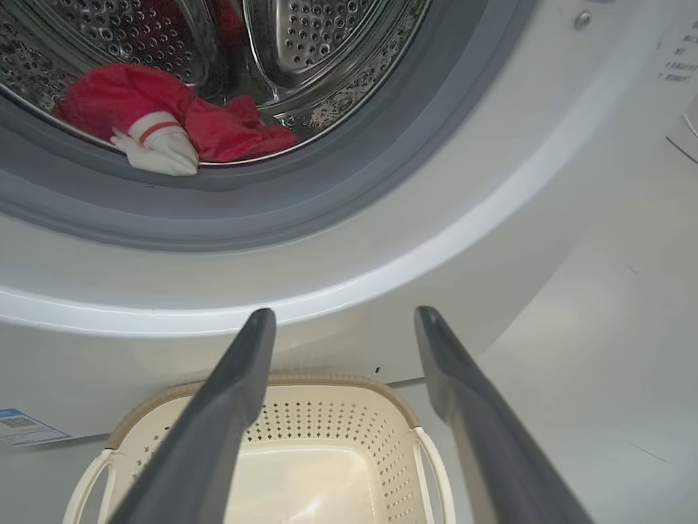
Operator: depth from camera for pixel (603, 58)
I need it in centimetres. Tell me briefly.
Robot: Looking through the camera, pixel (603, 58) is about 19.3 centimetres away.
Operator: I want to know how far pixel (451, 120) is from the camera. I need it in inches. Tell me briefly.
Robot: In camera coordinates, pixel (451, 120) has a depth of 8.5 inches.
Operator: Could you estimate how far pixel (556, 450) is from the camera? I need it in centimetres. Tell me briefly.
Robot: The range from the camera to pixel (556, 450) is 51.5 centimetres.
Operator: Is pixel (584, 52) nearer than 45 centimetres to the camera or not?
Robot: Yes
